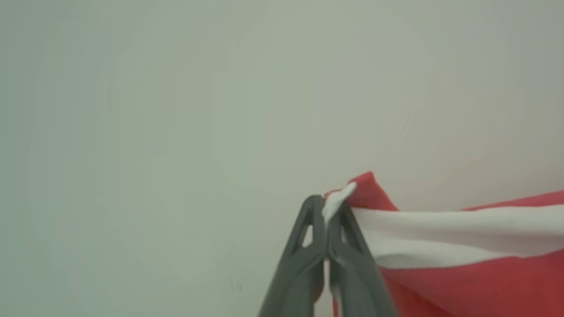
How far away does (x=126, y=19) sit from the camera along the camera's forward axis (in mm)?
202

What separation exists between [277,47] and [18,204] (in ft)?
0.62

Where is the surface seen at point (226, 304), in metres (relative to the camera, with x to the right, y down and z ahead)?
(-0.048, 0.125, 0.265)

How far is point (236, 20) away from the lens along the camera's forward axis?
0.711 ft

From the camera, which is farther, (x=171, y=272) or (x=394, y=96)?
(x=394, y=96)

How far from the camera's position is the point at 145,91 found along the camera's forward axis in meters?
0.21

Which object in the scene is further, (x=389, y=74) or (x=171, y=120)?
(x=389, y=74)

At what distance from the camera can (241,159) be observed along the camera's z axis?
0.746ft

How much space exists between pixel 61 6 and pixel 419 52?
268 mm

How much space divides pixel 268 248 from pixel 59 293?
0.467 ft

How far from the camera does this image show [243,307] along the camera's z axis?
0.27 metres

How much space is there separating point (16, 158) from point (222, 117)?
4.76 inches

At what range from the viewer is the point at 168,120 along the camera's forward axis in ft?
0.68

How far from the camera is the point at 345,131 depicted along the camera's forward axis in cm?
28.3

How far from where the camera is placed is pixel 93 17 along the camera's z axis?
0.20m

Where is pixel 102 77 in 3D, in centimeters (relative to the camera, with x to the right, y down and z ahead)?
(-10.5, -4.7, 20.1)

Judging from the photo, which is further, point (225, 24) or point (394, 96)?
point (394, 96)
